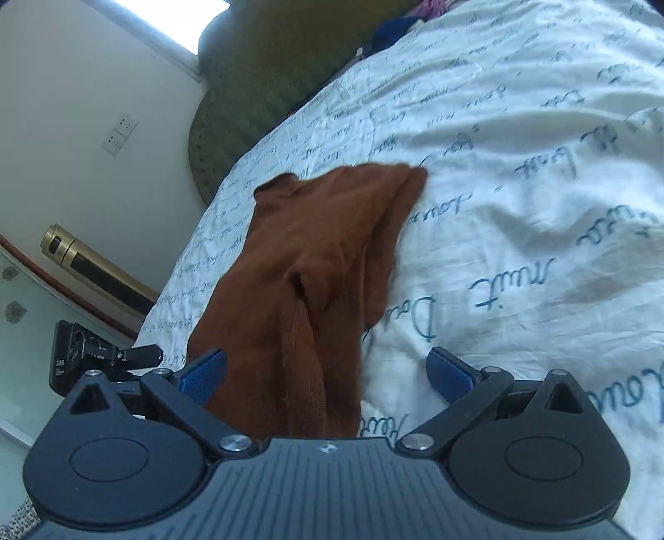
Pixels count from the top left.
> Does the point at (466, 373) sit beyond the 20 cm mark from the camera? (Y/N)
N
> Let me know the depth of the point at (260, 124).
110.3 cm
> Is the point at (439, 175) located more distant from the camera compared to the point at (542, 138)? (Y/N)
Y
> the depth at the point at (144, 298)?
104.2 cm
